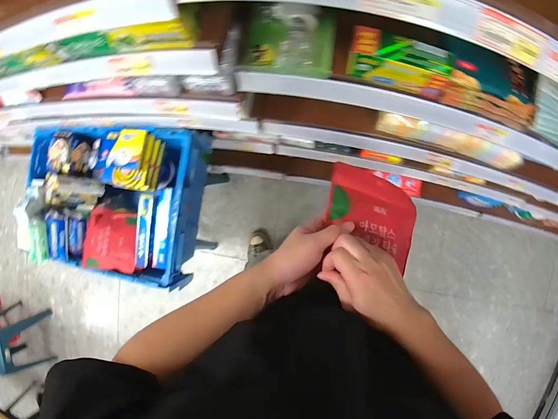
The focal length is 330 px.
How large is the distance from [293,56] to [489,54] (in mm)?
307

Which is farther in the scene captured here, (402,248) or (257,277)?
(402,248)

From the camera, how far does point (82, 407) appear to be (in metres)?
0.248

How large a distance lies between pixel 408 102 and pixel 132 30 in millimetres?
399

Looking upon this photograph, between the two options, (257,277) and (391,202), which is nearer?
(257,277)

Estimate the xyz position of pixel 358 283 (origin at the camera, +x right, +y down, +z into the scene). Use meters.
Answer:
(0.093, 0.083, 0.364)

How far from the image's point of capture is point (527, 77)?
0.396 meters

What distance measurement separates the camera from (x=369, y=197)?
46.0 cm

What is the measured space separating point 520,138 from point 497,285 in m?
1.436

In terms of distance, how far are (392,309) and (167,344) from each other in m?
0.273

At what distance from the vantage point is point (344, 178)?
465 mm

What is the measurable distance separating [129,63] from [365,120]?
0.467m

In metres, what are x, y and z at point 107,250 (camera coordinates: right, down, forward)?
(-0.460, 0.099, 0.789)

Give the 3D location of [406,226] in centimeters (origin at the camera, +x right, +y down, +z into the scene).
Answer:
(19.7, 2.2, 47.8)

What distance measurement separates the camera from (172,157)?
0.965 m

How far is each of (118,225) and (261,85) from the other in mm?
580

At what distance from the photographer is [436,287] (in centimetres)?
148.2

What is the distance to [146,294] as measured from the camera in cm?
159.5

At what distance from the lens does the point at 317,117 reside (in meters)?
0.696

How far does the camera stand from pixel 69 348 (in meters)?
1.757
